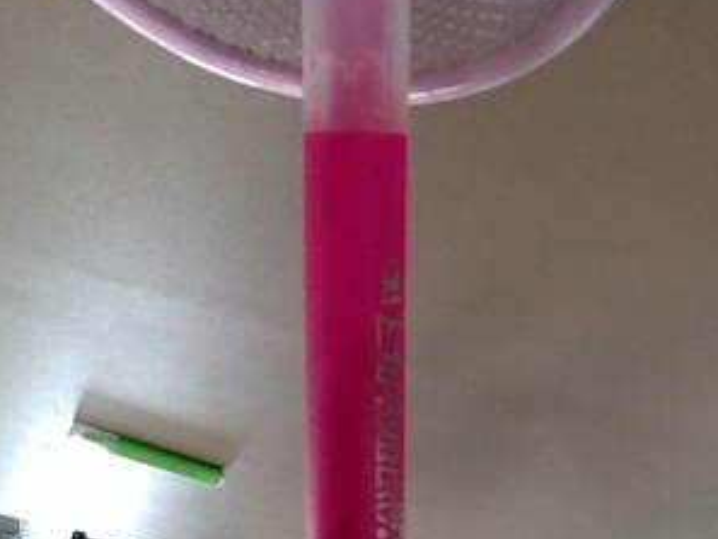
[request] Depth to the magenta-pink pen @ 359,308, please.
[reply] 12.4 centimetres.
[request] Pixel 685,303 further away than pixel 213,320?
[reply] No.
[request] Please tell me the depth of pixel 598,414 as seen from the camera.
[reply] 51.7 centimetres.
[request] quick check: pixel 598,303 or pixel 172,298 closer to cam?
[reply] Pixel 598,303.
